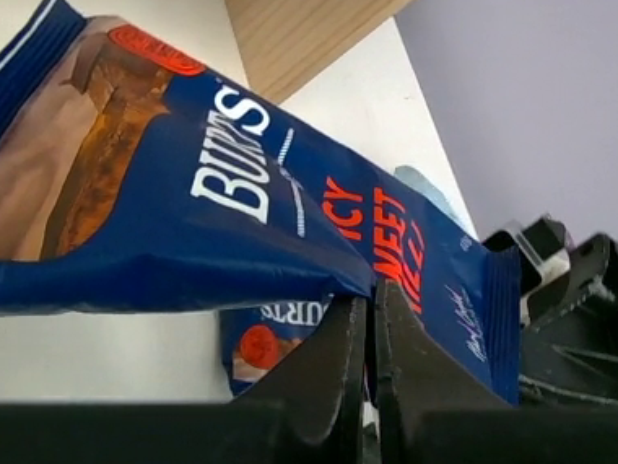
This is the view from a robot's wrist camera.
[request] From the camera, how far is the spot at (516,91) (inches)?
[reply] 32.5
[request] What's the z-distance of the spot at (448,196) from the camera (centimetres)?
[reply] 77.4
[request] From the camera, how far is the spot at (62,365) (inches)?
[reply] 14.3
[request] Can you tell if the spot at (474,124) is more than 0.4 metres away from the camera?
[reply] Yes.
